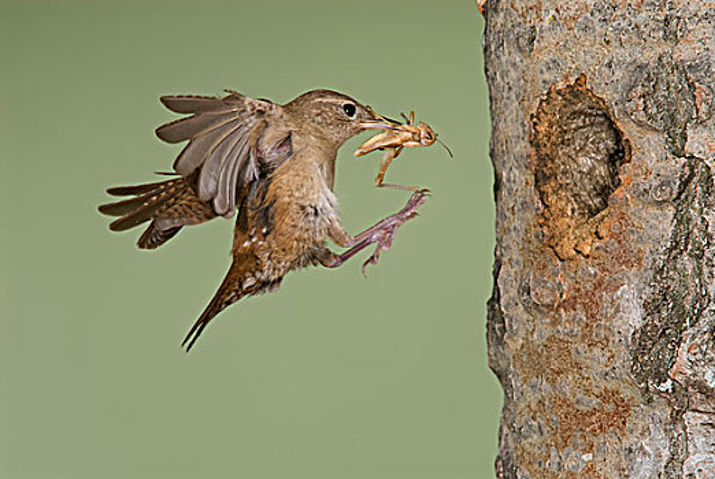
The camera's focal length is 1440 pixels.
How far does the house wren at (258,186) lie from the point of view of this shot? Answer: Around 43.4 cm.
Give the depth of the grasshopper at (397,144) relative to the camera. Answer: Looks like 43.9 cm.
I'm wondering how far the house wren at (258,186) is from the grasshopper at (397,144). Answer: Approximately 4.4 cm.
